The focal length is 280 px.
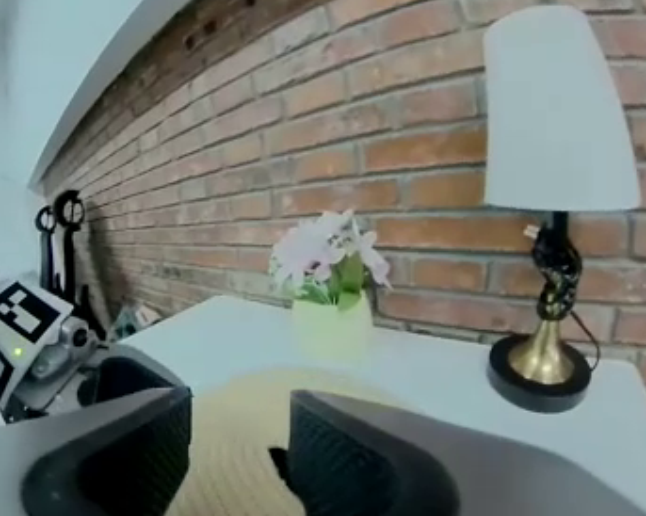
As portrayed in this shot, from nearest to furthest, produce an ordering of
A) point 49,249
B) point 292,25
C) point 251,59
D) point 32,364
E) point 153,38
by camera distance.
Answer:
point 32,364 → point 292,25 → point 251,59 → point 153,38 → point 49,249

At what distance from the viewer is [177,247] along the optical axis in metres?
0.758

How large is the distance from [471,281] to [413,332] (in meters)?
0.127

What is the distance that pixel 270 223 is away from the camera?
0.565 m

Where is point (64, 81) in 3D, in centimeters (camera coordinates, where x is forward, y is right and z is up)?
(60.8, -83.7, 63.2)

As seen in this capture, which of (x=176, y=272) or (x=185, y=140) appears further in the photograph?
(x=176, y=272)

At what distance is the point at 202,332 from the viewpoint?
0.516m

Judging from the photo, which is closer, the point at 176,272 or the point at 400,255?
the point at 400,255

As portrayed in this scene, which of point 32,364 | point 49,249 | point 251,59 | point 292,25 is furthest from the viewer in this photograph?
point 49,249

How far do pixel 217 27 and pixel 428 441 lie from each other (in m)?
0.716

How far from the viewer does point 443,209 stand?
413 millimetres

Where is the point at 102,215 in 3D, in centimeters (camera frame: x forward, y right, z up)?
(100.4, -97.1, 19.7)

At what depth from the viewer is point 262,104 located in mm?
492

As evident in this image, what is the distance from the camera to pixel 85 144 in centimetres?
94.2

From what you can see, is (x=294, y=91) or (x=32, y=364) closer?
(x=32, y=364)

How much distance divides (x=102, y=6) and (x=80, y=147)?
34.11 inches

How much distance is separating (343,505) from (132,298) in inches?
50.67

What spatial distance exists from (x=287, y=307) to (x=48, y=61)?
1324 mm

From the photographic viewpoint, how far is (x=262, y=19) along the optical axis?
433 mm

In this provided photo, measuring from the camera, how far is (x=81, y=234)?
1249mm

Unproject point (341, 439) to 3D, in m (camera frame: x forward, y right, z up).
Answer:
(0.085, 0.009, -0.058)

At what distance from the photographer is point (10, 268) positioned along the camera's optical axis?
4.342 ft

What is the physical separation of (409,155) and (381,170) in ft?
0.155
